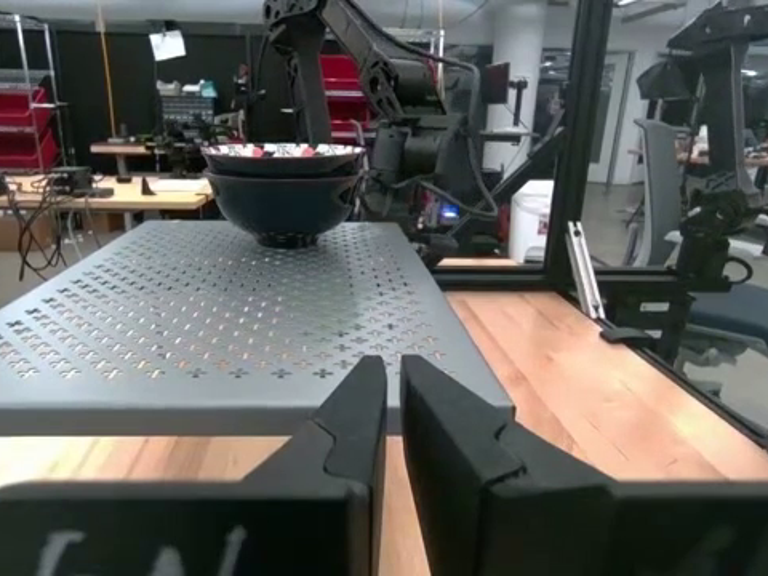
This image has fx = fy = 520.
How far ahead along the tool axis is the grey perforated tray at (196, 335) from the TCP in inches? 4.7
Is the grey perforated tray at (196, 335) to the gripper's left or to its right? left
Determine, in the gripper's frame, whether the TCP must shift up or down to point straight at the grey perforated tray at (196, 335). down
